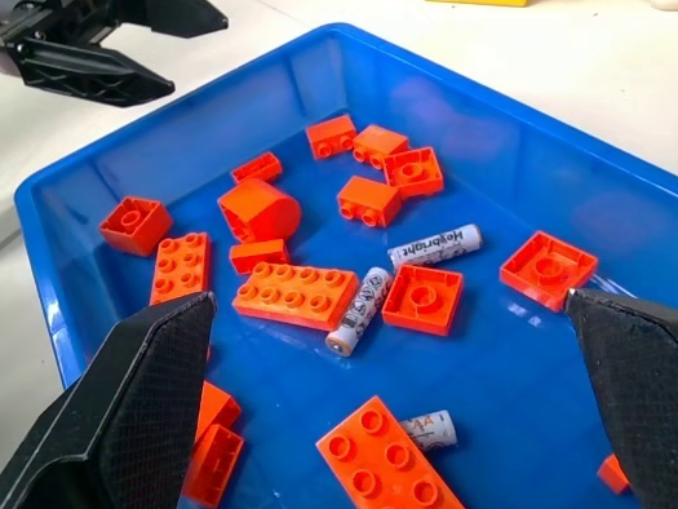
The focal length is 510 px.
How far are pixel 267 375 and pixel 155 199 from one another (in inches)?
6.37

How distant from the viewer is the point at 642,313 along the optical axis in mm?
81

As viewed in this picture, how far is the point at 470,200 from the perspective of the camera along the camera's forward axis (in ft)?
0.951

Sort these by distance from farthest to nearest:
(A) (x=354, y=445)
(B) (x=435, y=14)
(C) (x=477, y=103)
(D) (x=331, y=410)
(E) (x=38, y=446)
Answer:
(B) (x=435, y=14), (C) (x=477, y=103), (D) (x=331, y=410), (A) (x=354, y=445), (E) (x=38, y=446)

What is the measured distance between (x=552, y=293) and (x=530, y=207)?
52 mm

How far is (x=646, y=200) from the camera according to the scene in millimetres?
206

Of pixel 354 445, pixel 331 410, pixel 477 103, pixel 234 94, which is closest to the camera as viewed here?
pixel 354 445

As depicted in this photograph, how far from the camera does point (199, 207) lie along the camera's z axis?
1.106ft

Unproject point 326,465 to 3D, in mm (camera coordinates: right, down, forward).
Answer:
(-5, 87, 205)

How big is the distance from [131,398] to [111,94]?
0.836ft

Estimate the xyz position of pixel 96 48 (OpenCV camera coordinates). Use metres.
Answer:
(-0.124, -0.105, 0.256)

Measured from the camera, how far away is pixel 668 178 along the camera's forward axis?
0.659 ft

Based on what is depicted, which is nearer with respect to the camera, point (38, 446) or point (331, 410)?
point (38, 446)

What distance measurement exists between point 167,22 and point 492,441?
28.9 centimetres

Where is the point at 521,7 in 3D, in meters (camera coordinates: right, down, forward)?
(0.156, -0.212, 0.450)

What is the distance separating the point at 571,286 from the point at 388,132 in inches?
6.01

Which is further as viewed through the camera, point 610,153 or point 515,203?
point 515,203

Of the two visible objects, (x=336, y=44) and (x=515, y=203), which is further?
(x=336, y=44)

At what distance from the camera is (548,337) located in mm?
225

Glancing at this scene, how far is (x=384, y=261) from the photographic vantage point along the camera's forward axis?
0.275m

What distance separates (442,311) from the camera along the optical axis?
23.7 centimetres

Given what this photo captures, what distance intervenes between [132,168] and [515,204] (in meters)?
0.230

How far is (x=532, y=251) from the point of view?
0.247 m
